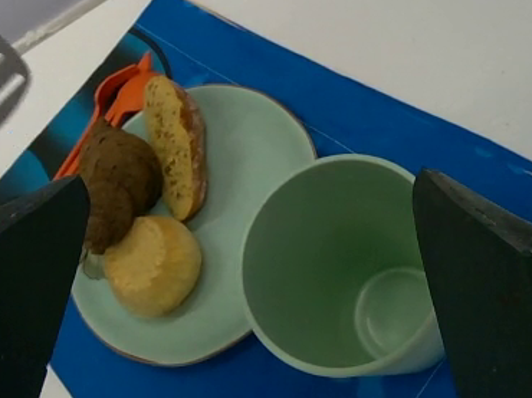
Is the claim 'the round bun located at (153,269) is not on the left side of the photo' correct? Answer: No
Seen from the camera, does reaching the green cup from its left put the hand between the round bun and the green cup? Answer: Yes
